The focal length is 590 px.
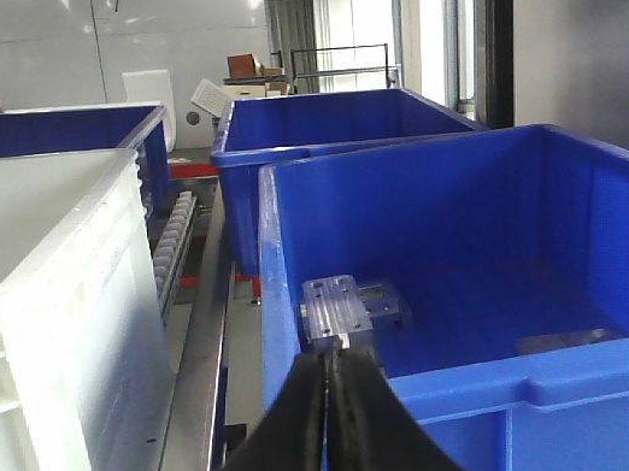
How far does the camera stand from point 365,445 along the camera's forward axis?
80 millimetres

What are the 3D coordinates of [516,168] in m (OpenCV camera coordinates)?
(0.243, -0.081, 0.716)

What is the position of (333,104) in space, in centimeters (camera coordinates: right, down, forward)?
(3.6, -24.9, 113.2)

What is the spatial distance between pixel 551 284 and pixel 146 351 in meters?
0.45

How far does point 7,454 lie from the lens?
10.67 inches

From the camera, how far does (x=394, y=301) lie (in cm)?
65.9

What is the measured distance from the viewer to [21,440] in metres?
0.27

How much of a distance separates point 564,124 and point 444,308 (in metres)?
0.44

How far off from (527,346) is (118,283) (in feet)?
1.17

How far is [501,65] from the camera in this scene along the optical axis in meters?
1.06

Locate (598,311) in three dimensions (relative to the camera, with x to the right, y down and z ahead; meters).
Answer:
(0.291, 0.078, 0.609)

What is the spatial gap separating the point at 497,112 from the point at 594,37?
269mm

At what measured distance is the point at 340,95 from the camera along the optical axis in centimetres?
114.5

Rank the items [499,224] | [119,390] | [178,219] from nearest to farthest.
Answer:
[119,390], [499,224], [178,219]

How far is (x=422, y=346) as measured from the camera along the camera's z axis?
58.1 centimetres

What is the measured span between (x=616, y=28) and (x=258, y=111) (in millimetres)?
612

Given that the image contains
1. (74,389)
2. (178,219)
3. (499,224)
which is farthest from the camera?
(178,219)

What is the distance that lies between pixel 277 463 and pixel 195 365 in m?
0.53

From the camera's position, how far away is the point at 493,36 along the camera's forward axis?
1051 mm

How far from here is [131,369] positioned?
470 millimetres

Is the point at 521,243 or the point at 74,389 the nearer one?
the point at 74,389

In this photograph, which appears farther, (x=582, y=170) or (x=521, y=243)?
(x=521, y=243)

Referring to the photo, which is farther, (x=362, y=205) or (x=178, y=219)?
(x=178, y=219)
